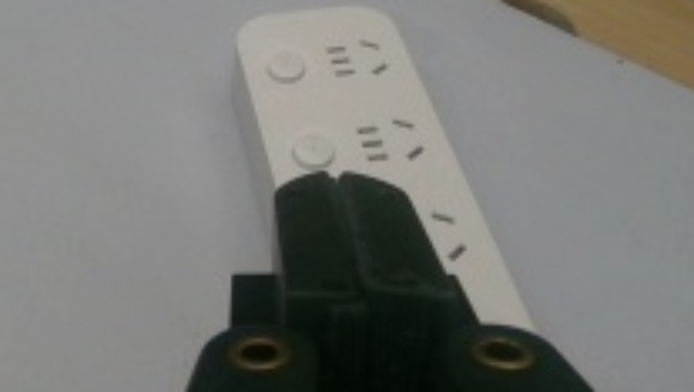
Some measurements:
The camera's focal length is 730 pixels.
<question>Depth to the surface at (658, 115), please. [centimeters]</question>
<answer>Approx. 34.2 cm</answer>
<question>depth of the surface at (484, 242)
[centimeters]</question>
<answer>Approx. 25.0 cm</answer>
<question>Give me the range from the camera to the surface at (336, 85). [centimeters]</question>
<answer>Approx. 28.0 cm</answer>
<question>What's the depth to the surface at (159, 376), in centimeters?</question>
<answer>Approx. 23.7 cm</answer>
